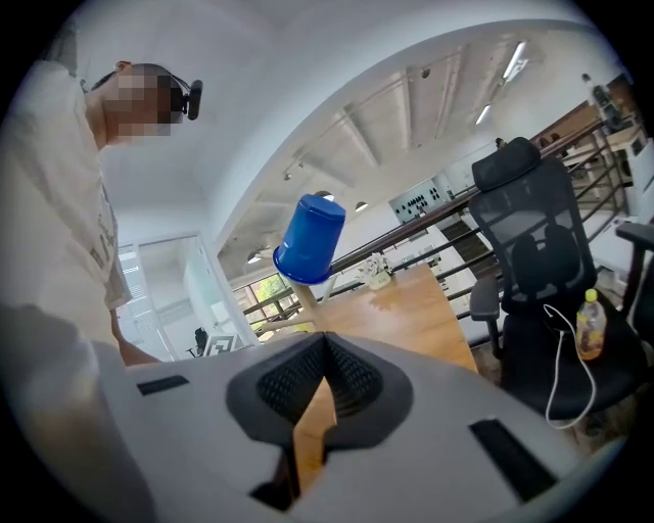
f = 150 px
**Question:** Determine whether the point at (298, 176) is located at a distance greater than 210 centimeters from the camera. Return a boolean.
**Answer:** True

**Question:** farther from camera: the point at (228, 233) than the point at (361, 223)? Return a boolean.
**Answer:** False

**Question:** Now find how far the point at (228, 233) is from the point at (361, 223). Measure in cm.
**Answer:** 587

**Question:** Identify the one closer to the camera: the point at (225, 159) or the point at (194, 199).
**Answer:** point at (225, 159)

**Question:** Work out how far the point at (246, 263) is from the camera's viewpoint. Measure in cm.
**Answer:** 546

**Question:** Does the point at (218, 298) lie beyond 400 centimeters of the camera? Return a boolean.
**Answer:** False

